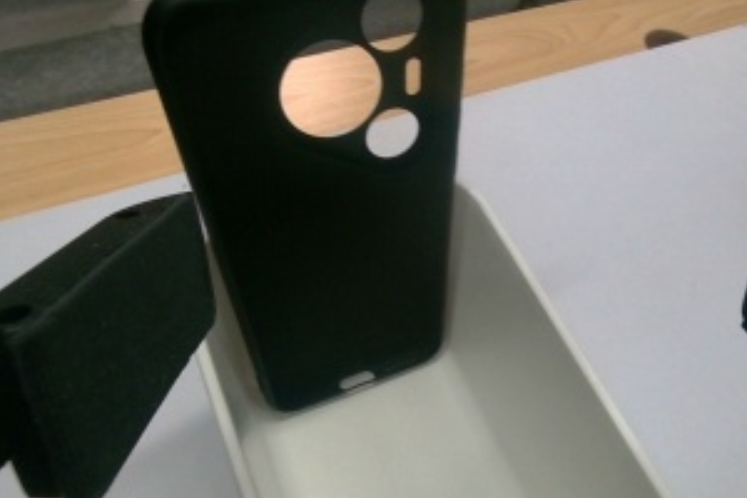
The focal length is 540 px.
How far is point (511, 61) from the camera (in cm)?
41.5
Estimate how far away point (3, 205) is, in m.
0.292
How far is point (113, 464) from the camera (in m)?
0.065
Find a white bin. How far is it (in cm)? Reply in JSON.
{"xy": [501, 456], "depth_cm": 22.0}
